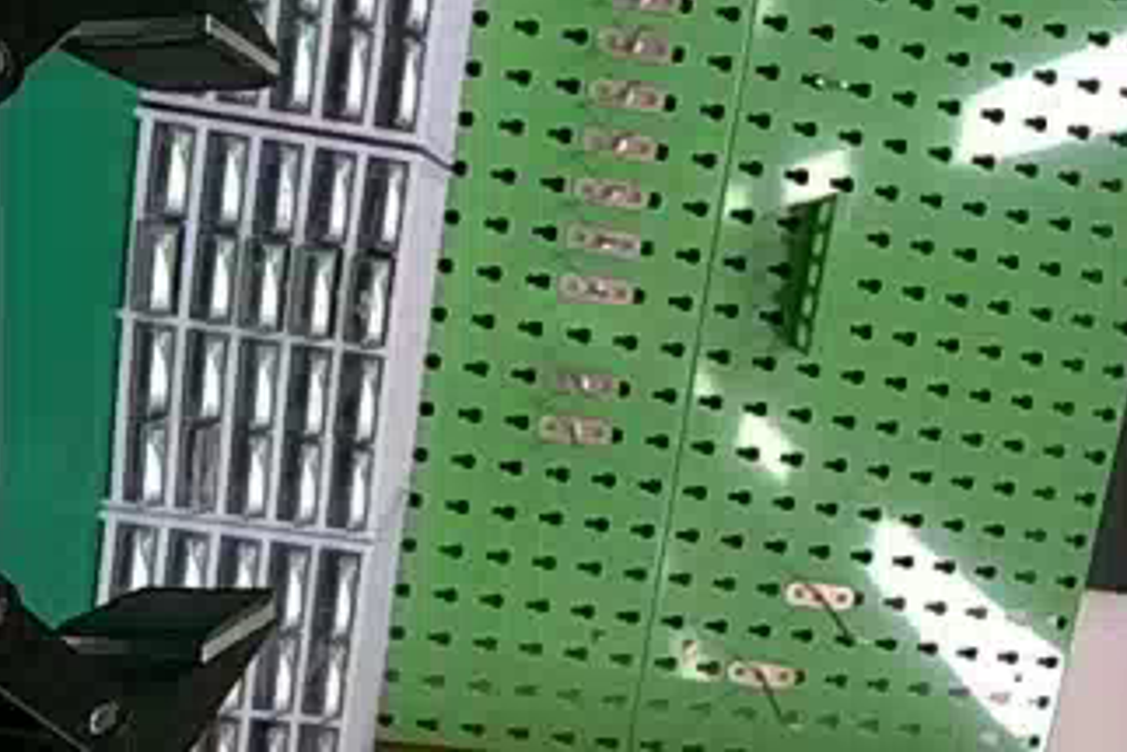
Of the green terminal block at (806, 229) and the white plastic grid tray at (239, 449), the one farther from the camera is the green terminal block.
